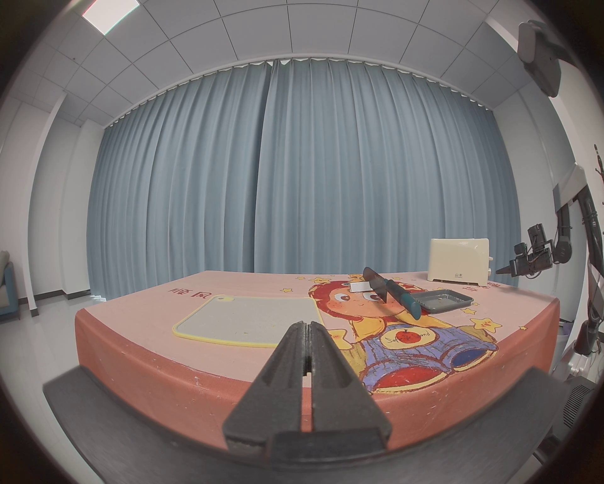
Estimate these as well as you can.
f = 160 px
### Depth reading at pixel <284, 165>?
1.162 m.

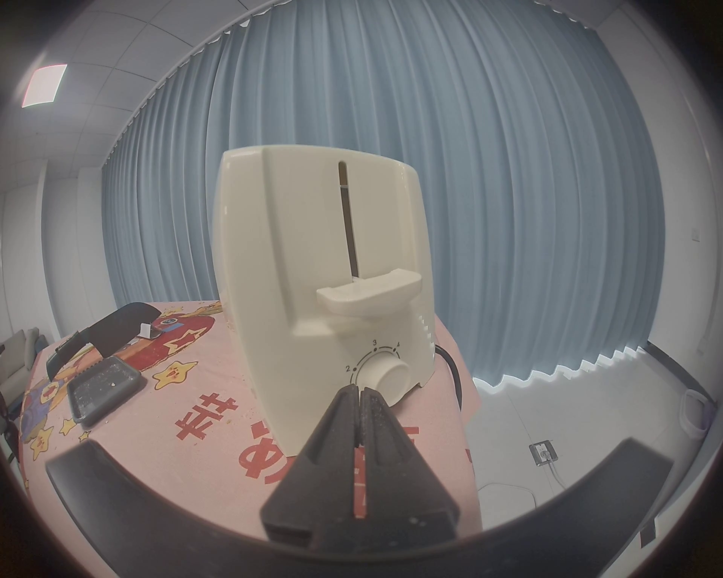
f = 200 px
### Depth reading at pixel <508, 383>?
0.925 m.

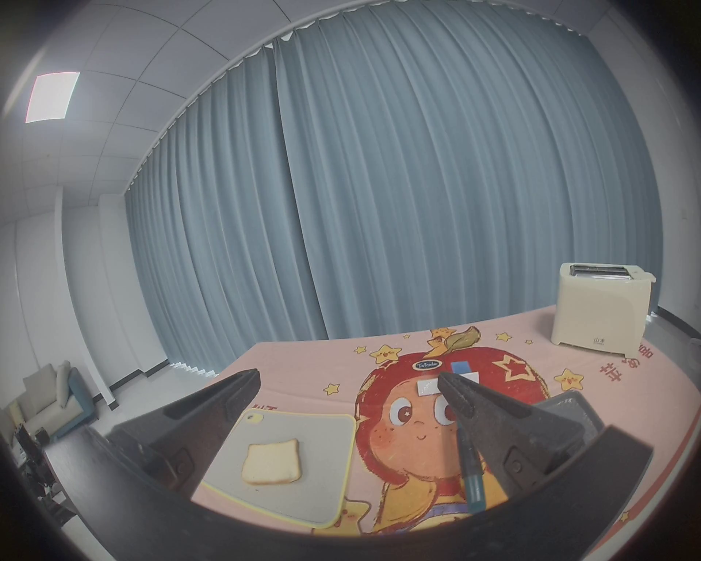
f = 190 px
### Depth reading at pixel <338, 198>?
0.980 m.

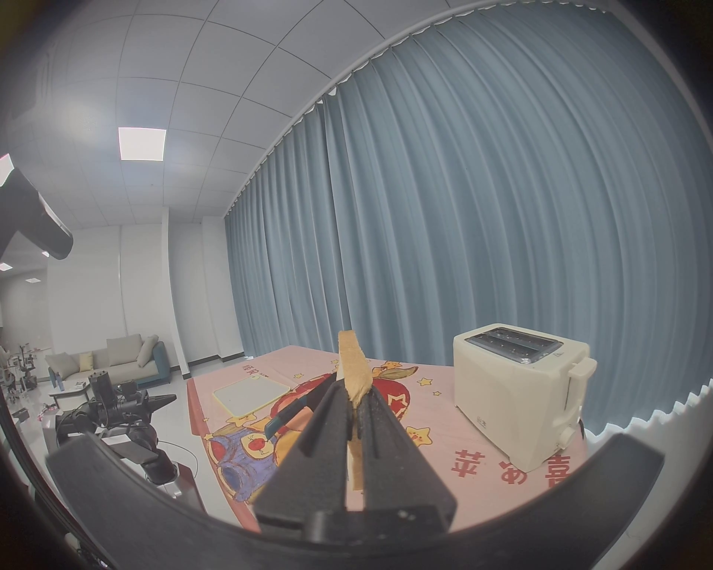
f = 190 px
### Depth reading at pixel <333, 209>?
1.397 m.

